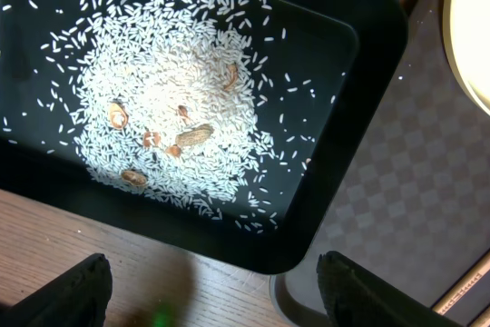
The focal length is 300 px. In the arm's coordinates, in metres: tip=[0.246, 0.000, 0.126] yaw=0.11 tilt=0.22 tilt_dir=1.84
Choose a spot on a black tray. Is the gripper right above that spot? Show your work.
Black tray: at (356, 30)
Going straight down, the gripper lands at: (216, 166)
Offset right in the picture ~ 0.091 m
Offset up in the picture ~ 0.097 m
Picture right, in the arm's axes = (cos(yaw), sin(yaw)) = (cos(0.11), sin(0.11)) = (0.994, 0.110)
Picture up, in the arm's axes = (-sin(yaw), cos(yaw)) = (-0.110, 0.994)
Move = offset right * picture right + offset up * picture up = 0.091 * (0.994, 0.110) + 0.097 * (-0.110, 0.994) = (0.080, 0.106) m
Target = tip + move = (0.246, 0.000) + (0.080, 0.106) = (0.326, 0.106) m
Length of the move = sqrt(0.080**2 + 0.106**2) = 0.133 m
Lined up (within 0.02 m)? 0.133 >= 0.02, so no
